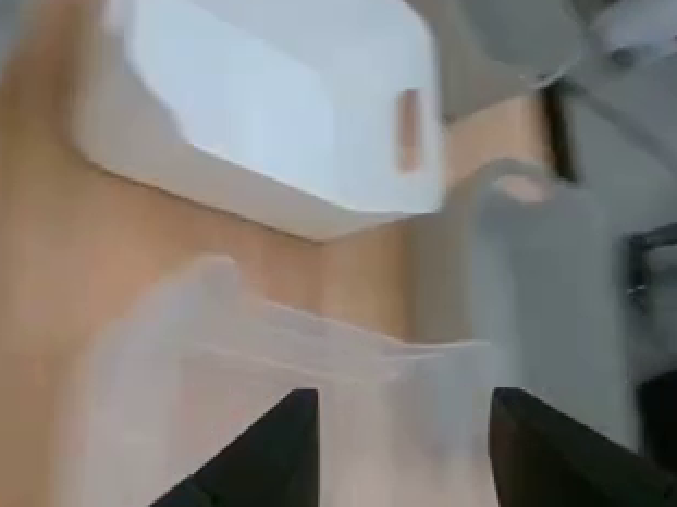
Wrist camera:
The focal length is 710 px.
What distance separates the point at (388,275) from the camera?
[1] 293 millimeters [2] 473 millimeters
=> 2
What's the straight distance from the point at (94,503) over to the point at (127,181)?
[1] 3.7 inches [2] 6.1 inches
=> 2
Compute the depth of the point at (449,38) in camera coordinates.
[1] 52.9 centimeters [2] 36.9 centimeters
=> 1
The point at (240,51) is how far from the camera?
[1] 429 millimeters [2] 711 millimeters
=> 1
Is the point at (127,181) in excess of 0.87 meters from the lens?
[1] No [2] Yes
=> 1
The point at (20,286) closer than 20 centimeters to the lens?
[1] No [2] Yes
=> 1
